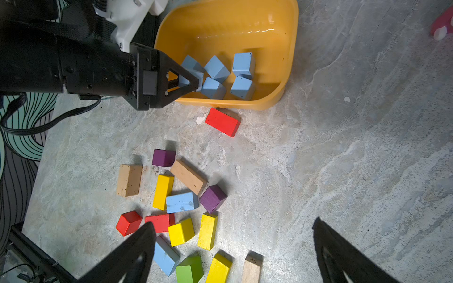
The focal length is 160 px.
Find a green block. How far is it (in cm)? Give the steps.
Pixel: (189, 269)
Edges: (176, 271), (202, 267)
Size in pixels = √((202 − 176)² + (271 − 267)²) = 26 px
Real size ≈ 4.3 cm
Distance = focal length × real size ÷ size in pixels = 160 × 4.3 ÷ 26 = 26.5 cm
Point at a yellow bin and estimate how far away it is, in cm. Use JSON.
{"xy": [206, 28], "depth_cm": 32.0}
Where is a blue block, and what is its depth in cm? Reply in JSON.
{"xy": [183, 201], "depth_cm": 28.9}
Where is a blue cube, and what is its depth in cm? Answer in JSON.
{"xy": [244, 59], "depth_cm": 26.6}
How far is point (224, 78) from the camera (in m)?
0.30
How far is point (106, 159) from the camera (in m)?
0.39
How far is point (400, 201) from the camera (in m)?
0.20
